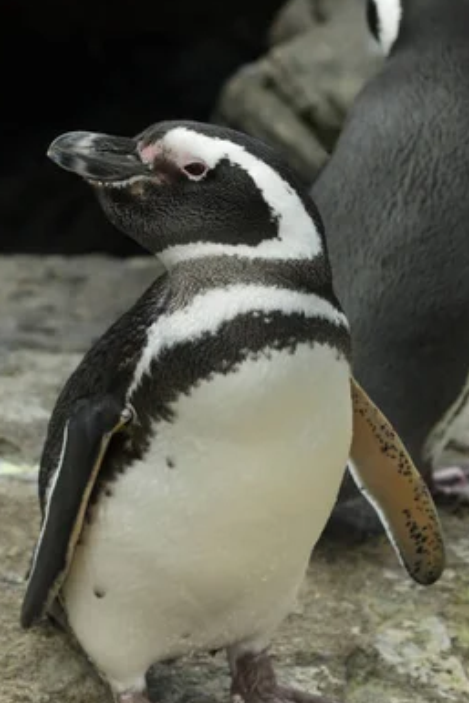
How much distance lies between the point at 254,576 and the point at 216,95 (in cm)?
1150

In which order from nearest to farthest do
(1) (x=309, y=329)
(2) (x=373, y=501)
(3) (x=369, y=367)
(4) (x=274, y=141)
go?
(1) (x=309, y=329) < (2) (x=373, y=501) < (3) (x=369, y=367) < (4) (x=274, y=141)

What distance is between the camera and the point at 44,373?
8.27 metres

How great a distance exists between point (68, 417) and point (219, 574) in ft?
1.12

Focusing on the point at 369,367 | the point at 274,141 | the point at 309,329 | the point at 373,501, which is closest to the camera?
the point at 309,329

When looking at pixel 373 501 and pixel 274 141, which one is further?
pixel 274 141

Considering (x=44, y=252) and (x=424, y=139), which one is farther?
(x=44, y=252)

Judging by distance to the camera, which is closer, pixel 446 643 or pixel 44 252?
pixel 446 643

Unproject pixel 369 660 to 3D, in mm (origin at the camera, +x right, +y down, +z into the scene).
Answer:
(225, 513, 6063)

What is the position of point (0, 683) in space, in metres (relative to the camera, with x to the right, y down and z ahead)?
(-0.36, 0.50, 5.54)

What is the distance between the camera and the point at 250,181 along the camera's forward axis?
479 centimetres

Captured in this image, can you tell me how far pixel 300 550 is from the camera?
5.19m

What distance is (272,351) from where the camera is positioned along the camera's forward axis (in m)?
4.77

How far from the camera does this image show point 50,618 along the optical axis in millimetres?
5822

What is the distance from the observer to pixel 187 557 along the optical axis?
5018 mm

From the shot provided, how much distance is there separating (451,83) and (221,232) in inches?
117

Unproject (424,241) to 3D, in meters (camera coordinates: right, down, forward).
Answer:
(0.38, -0.22, 7.29)

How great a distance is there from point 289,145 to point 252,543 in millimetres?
7470

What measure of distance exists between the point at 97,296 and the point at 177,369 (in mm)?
5412

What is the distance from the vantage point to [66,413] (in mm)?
5300

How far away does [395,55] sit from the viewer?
318 inches

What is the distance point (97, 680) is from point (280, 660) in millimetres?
433

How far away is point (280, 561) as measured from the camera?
5.15 m
